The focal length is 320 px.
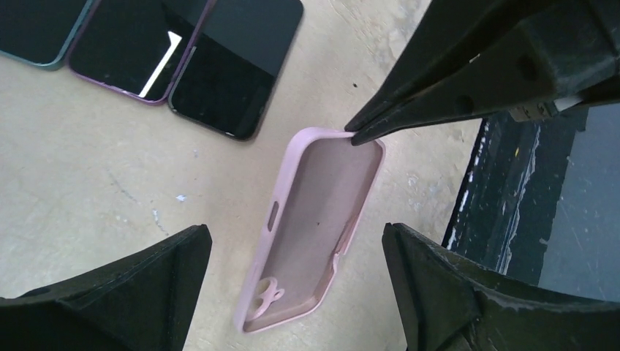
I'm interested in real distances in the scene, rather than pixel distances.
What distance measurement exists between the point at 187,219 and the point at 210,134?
69 mm

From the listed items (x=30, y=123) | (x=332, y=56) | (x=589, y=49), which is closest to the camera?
(x=589, y=49)

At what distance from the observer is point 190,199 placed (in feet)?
0.80

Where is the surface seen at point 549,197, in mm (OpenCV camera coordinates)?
(254, 21, 337)

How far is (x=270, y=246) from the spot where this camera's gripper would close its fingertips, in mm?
43

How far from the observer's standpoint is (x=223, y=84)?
0.25 metres

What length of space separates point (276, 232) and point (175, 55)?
0.17 meters

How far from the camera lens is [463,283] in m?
0.08

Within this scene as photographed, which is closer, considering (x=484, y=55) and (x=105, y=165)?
(x=484, y=55)

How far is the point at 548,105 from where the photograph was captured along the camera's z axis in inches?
4.51

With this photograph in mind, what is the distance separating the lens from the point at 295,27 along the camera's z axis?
282 millimetres

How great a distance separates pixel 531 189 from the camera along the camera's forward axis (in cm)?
33.2

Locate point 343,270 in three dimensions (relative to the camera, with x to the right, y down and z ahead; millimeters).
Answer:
(25, 79, 271)

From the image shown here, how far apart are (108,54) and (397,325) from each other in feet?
1.05

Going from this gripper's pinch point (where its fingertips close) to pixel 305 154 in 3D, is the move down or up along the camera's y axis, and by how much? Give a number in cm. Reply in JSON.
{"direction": "up", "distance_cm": 3.7}

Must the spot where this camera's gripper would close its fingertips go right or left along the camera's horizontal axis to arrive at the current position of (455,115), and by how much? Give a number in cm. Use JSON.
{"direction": "right", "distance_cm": 6.1}

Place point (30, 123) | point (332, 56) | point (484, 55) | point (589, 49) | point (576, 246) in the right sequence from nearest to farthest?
point (589, 49) < point (484, 55) < point (30, 123) < point (332, 56) < point (576, 246)

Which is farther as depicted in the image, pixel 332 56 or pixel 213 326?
pixel 332 56

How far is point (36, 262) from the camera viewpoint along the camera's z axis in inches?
8.25

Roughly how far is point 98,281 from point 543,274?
1.266 feet

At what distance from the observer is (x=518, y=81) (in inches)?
3.44

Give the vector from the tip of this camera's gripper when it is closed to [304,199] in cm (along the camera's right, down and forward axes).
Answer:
(0.2, -1.2, 3.7)

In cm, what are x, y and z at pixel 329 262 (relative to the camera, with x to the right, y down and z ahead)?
(1.1, 6.4, 23.7)

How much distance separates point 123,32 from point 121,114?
6.2 cm

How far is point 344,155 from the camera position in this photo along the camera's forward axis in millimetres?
187

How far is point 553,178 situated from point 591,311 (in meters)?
0.38

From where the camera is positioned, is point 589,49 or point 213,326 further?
point 213,326
